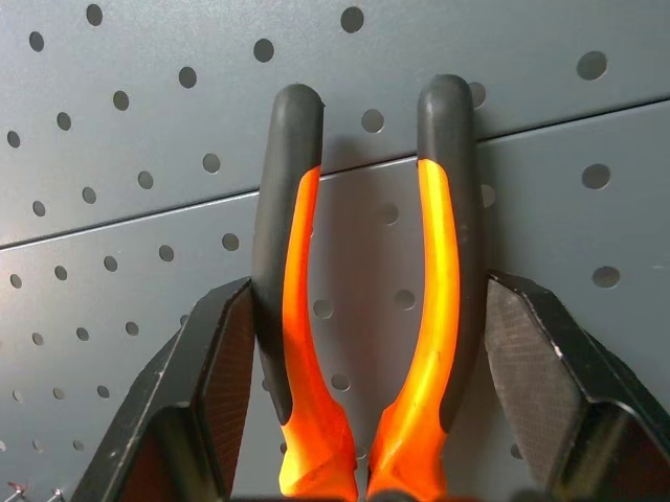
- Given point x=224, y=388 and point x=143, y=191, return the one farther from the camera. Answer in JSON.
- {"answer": "point x=143, y=191"}
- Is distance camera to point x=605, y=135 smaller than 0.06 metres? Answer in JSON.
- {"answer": false}
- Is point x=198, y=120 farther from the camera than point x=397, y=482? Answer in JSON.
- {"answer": true}
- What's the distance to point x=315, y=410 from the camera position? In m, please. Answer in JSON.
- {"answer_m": 0.092}
